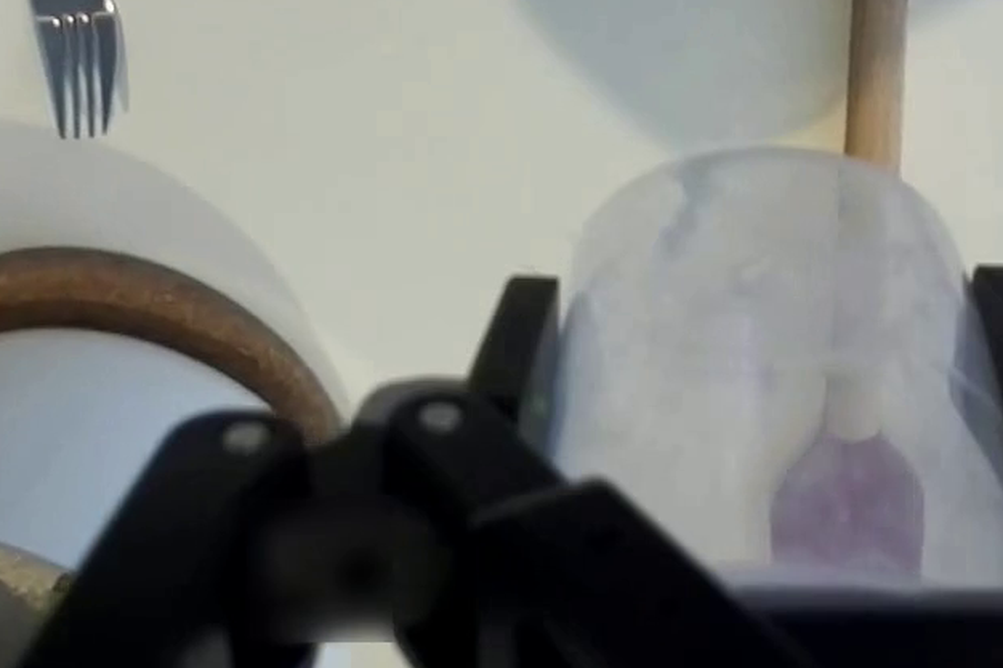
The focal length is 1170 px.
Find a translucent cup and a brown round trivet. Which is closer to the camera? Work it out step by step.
Translucent cup: at (776, 366), depth ≈ 13.5 cm
Brown round trivet: at (92, 290), depth ≈ 41.6 cm
Depths: 13.5 < 41.6
Closer to the camera: translucent cup
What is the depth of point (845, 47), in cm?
35.4
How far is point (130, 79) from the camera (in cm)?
38.6
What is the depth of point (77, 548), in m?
0.327
